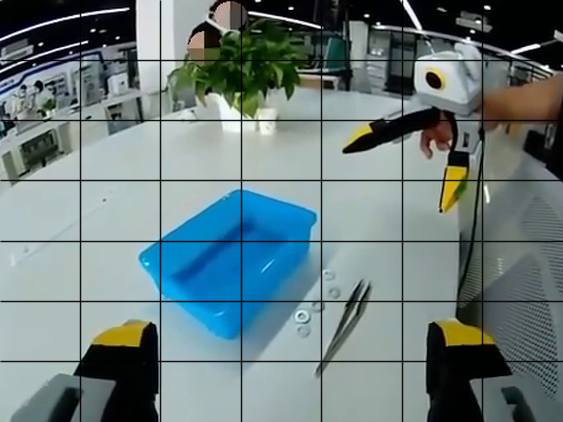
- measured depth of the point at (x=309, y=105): 112.6 cm
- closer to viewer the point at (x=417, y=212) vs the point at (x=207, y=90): the point at (x=417, y=212)
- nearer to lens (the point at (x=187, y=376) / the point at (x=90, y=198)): the point at (x=187, y=376)
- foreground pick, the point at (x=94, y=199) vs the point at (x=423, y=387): the point at (x=423, y=387)
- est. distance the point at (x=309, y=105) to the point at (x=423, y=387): 115.5 cm
